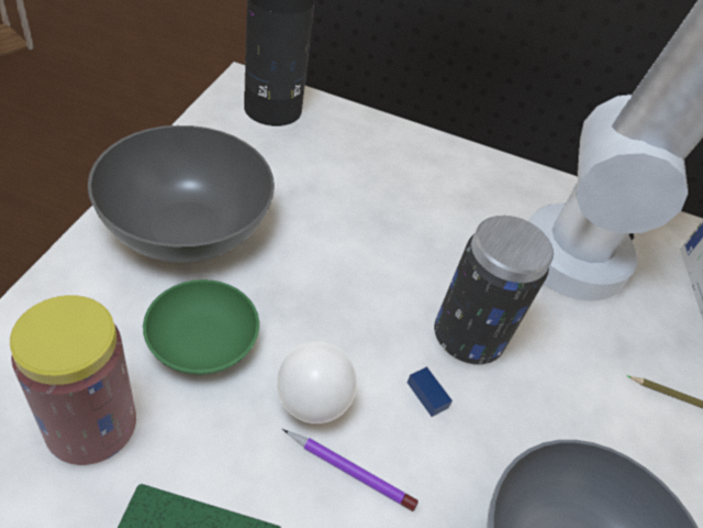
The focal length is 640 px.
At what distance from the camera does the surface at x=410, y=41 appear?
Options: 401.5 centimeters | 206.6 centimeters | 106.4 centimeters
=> 106.4 centimeters
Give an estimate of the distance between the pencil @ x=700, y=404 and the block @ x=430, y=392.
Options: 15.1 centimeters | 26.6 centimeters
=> 26.6 centimeters
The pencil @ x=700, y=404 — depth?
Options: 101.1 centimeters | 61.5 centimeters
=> 61.5 centimeters
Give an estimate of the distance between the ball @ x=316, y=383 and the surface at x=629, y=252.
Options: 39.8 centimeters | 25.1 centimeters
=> 39.8 centimeters
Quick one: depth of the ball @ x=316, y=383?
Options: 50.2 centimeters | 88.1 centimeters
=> 50.2 centimeters
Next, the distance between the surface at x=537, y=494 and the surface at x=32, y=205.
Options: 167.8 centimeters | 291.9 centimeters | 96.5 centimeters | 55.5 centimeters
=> 167.8 centimeters
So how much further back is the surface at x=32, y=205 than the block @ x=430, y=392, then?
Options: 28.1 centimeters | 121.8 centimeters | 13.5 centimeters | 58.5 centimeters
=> 121.8 centimeters
